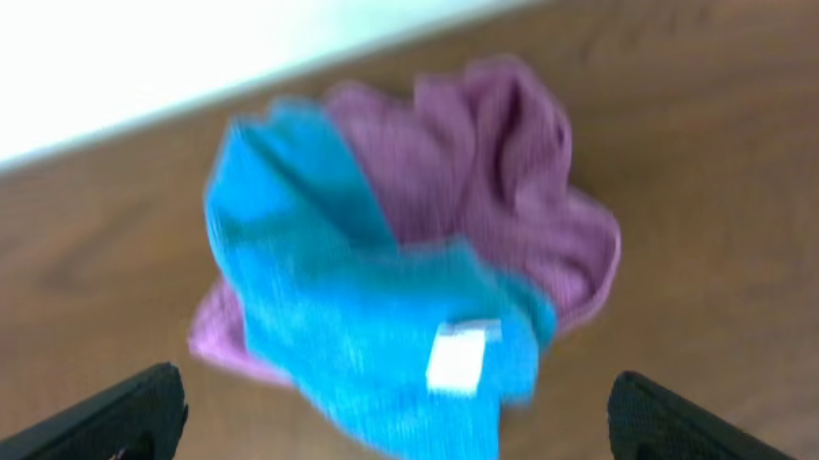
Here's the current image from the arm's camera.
Operator: Looking at the image, how far left or right of the fingertips is the blue cloth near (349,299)? In m, please.
Robot: 0.018m to the left
Operator: Report the distance the blue cloth lies ahead of the fingertips along the gripper's heading. In m, please.
Robot: 0.080m
